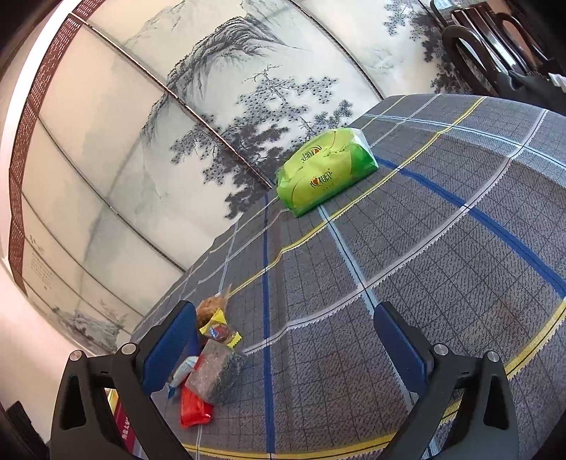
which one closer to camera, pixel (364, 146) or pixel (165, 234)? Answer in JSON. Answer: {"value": "pixel (364, 146)"}
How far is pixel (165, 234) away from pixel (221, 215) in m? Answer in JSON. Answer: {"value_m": 0.245}
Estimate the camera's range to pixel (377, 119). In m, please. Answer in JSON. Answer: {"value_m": 0.358}
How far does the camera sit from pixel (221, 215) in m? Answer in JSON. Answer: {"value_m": 0.712}
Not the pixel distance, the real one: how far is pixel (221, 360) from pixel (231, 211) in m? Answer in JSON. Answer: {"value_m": 0.584}
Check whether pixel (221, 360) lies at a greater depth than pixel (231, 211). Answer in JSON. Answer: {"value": false}
